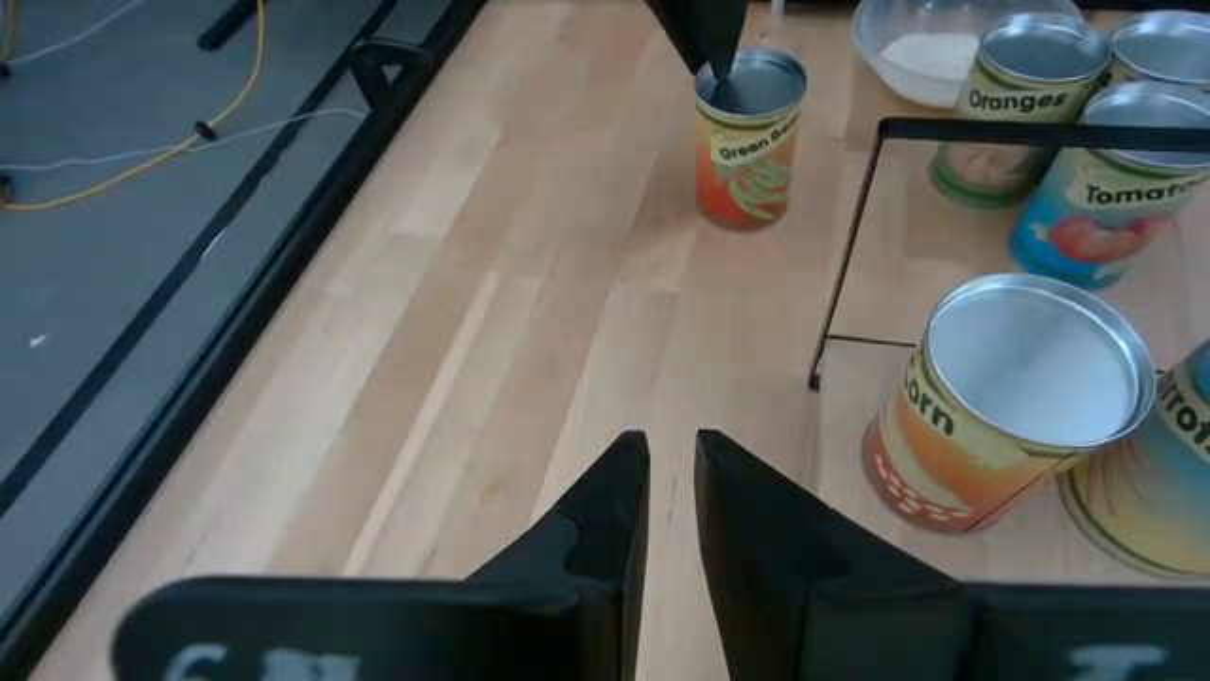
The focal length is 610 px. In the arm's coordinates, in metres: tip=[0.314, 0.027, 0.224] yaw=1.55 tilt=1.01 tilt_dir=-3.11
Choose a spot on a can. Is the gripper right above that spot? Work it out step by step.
Can: pixel (1027, 386)
Spot straight below the gripper: (676, 678)
Gap right in the picture ~ 0.119 m
Gap up in the picture ~ 0.058 m
Picture right, in the arm's axes = (cos(yaw), sin(yaw)) = (cos(1.55), sin(1.55)) = (0.021, 1.000)
Picture up, in the arm's axes = (-sin(yaw), cos(yaw)) = (-1.000, 0.021)
Move = gap right * picture right + gap up * picture up = 0.119 * (0.021, 1.000) + 0.058 * (-1.000, 0.021) = (-0.056, 0.120) m
New position = tip + move = (0.314, 0.027) + (-0.056, 0.120) = (0.258, 0.147) m
Distance to move = sqrt((-0.056)**2 + 0.120**2) = 0.132 m
Lined up (within 0.02 m)? 0.132 >= 0.02, so no
